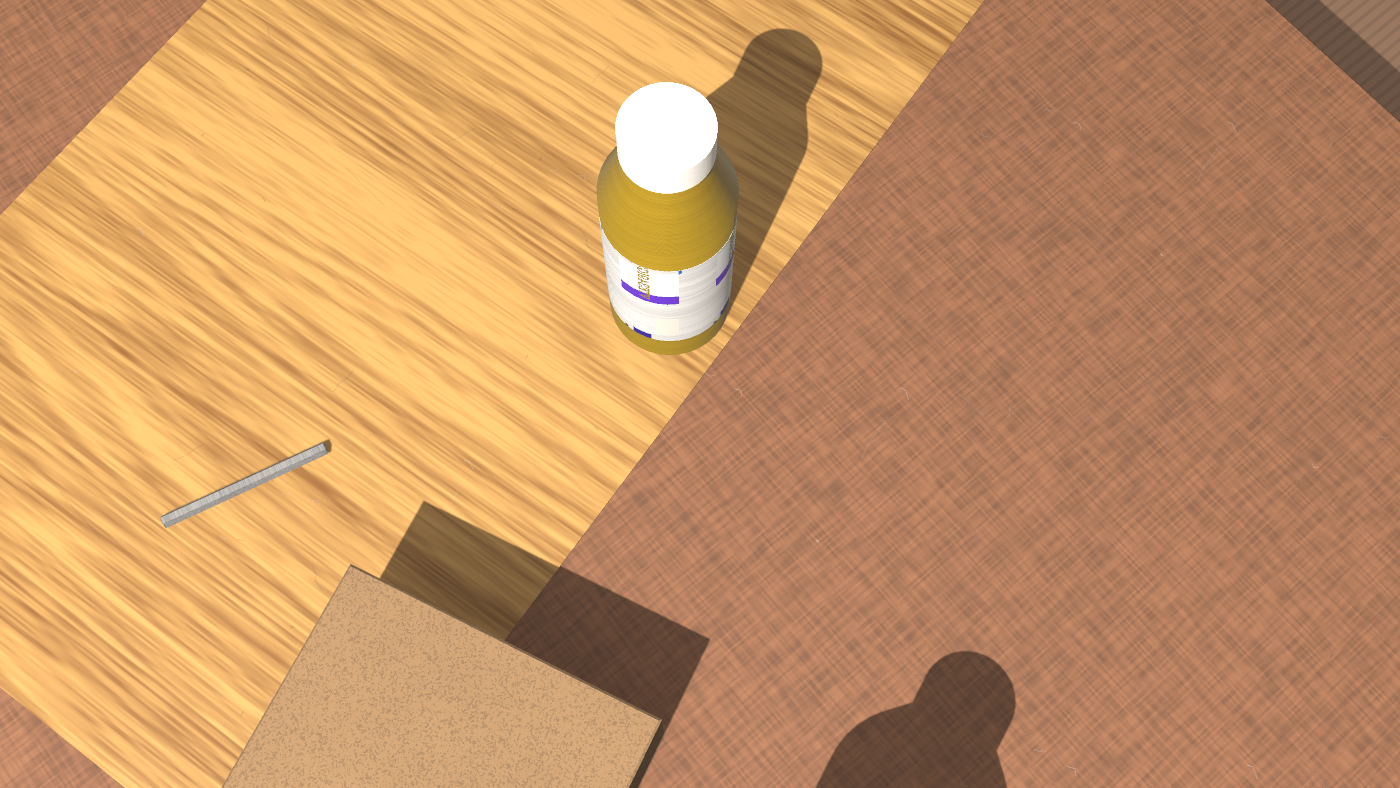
Prompt: Where along the depth axis is the surface at (587, 82), counting from the camera, in m? Format: JSON
Response: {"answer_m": 0.566}

Prompt: What distance is the bottle at (668, 220) from the camera at, in m? Format: JSON
Response: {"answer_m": 0.431}

Prompt: I need the actual distance from the bottle at (668, 220) to the surface at (587, 82), not the on-screen one. Use m. Format: JSON
Response: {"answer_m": 0.156}

